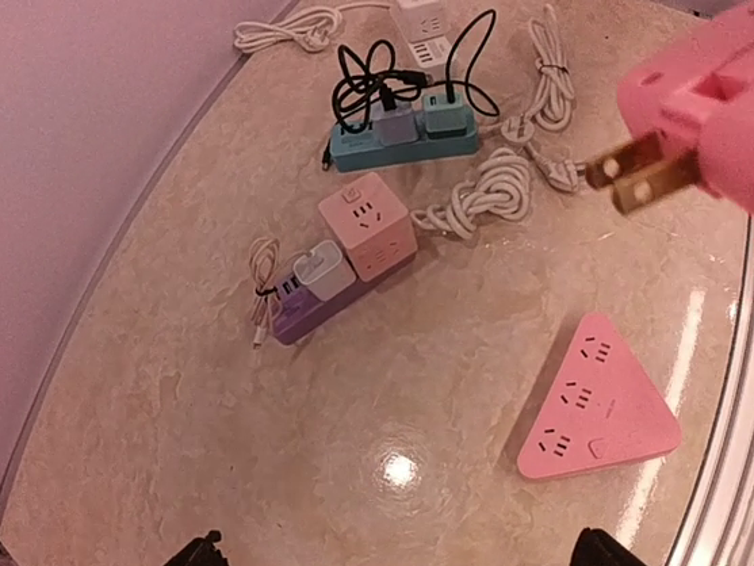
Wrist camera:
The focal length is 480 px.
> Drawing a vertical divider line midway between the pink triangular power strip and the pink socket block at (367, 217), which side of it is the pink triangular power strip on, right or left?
right
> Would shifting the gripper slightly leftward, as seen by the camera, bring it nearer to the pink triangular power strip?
no
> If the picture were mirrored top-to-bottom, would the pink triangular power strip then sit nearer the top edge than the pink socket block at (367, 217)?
yes
